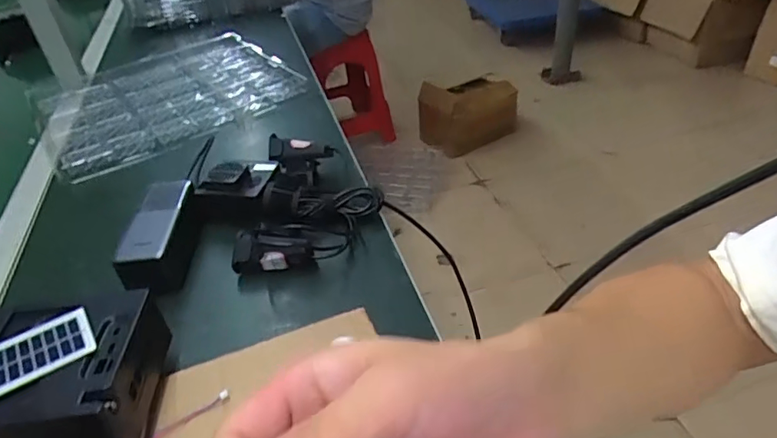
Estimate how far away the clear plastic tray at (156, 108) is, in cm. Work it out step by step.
Endpoints: (49, 155), (287, 64)
Real size ≈ 43.0 cm
Size in the image = sqrt((287 - 49)^2 + (155 - 64)^2) = 255 px
Focal length ≈ 530 px
Depth = focal length * real size / size in the image = 530 * 43.0 / 255 = 89.4 cm
